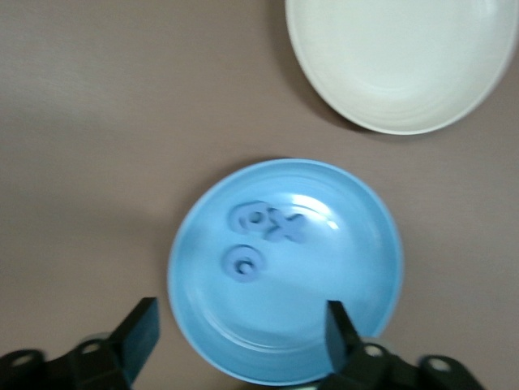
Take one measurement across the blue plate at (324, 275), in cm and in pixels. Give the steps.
Actual size ≈ 19.7 cm
Edges: (190, 343), (377, 197)
Apparent size = sqrt((377 - 190)^2 + (343 - 197)^2) = 237 px
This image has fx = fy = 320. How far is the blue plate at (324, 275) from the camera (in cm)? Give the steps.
Depth = focal length * actual size / apparent size = 320 * 19.7 / 237 = 26.6 cm
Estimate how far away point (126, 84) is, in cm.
25.1
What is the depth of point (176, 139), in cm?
26.1
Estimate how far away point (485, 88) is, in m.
0.267
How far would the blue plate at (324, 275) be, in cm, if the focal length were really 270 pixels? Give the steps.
Depth = focal length * actual size / apparent size = 270 * 19.7 / 237 = 22.4 cm
